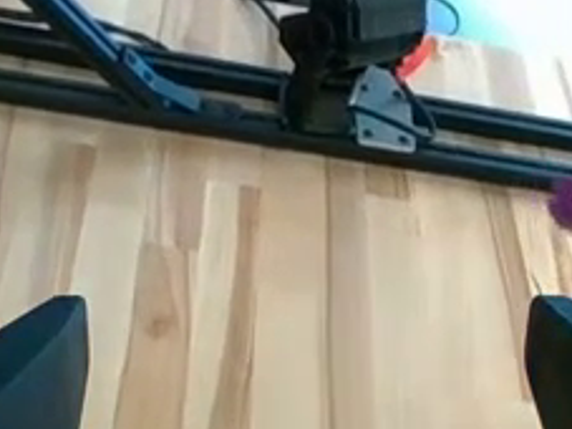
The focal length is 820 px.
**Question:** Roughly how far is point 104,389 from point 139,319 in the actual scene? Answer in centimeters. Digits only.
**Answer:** 5.6

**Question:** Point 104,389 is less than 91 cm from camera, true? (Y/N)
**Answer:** Y

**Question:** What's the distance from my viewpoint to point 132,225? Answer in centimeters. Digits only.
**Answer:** 60.3

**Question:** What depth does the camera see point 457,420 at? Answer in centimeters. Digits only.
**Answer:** 57.2

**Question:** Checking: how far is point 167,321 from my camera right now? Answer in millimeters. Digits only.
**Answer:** 563

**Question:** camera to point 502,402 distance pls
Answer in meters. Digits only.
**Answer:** 0.589

